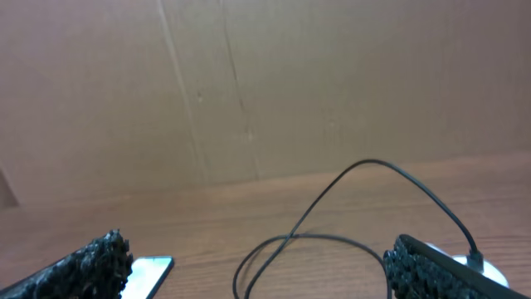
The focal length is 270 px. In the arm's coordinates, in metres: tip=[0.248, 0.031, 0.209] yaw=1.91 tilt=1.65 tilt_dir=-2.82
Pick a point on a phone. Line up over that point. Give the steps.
Phone: pixel (152, 267)
Where the gripper would land: below the image
Error right in the image ≈ -0.232 m
Error up in the image ≈ 0.263 m
Image right, in the arm's axes = (cos(yaw), sin(yaw)) = (cos(1.91), sin(1.91)) = (-0.333, 0.943)
Image up, in the arm's axes = (-sin(yaw), cos(yaw)) = (-0.943, -0.333)
Move = error right × image right + error up × image up = -0.232 × (-0.333, 0.943) + 0.263 × (-0.943, -0.333) = (-0.171, -0.306) m
New position = tip + move = (0.248, 0.031) + (-0.171, -0.306) = (0.077, -0.275) m
Distance to move = √((-0.171)² + (-0.306)²) = 0.351 m
Lined up to begin with (within 0.02 m)? 0.351 ≥ 0.02, so no
